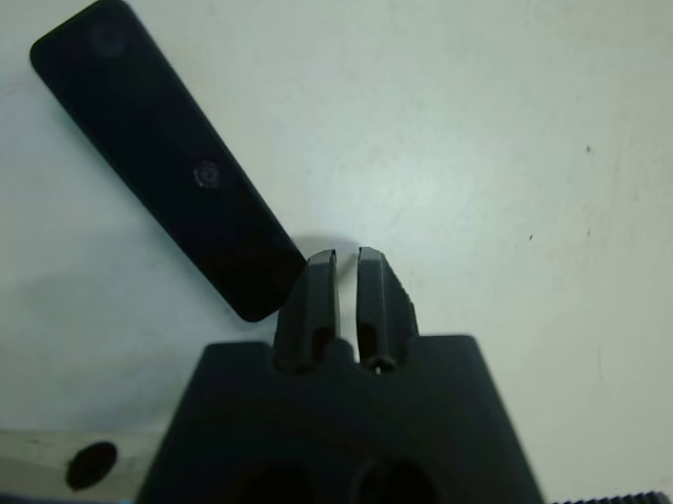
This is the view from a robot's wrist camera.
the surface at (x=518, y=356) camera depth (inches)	6.3
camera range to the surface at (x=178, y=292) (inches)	4.4
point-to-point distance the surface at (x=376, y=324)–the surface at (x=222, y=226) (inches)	2.5
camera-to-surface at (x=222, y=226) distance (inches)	4.1
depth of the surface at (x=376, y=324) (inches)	3.0
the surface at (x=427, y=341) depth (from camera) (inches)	2.4
